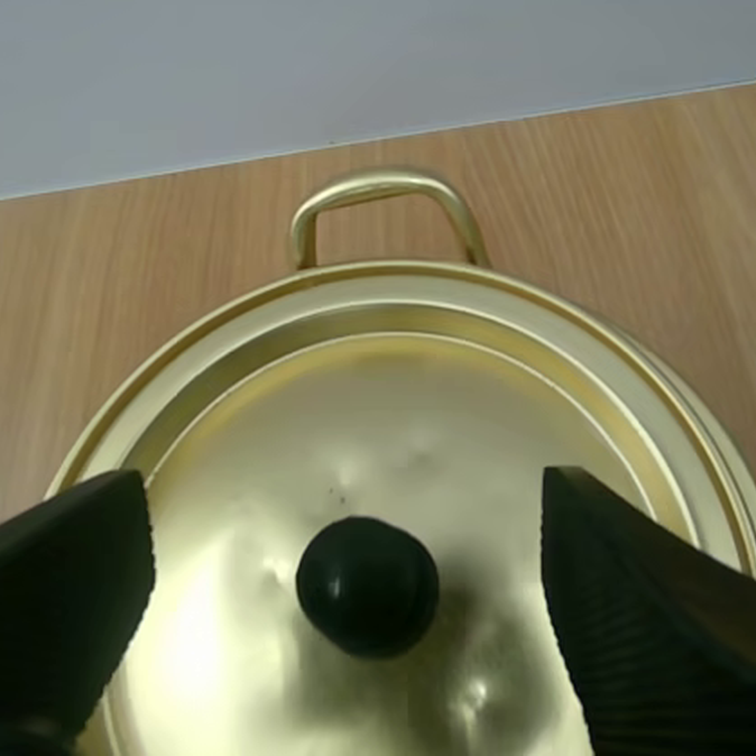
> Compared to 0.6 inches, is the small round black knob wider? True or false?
true
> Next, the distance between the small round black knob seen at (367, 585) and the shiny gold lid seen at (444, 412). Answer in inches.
2.0 inches
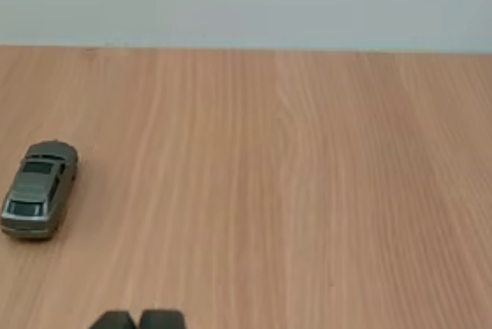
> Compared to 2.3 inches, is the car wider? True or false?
false
